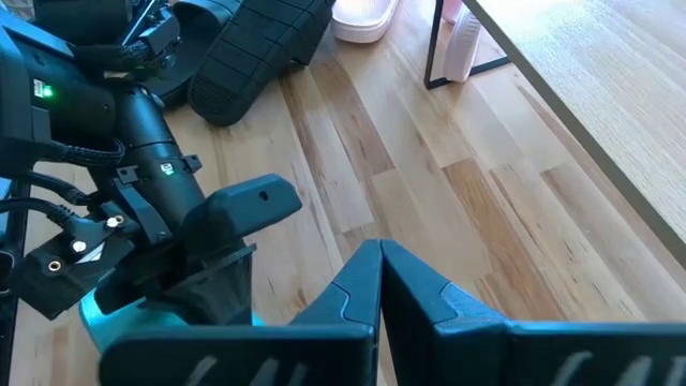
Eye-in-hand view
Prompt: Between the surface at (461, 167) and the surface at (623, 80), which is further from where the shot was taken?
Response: The surface at (461, 167)

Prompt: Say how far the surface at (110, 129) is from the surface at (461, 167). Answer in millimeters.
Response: 312 mm

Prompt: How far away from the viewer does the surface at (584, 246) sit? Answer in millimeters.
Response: 324 mm

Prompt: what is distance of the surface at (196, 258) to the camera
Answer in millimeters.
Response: 181 mm

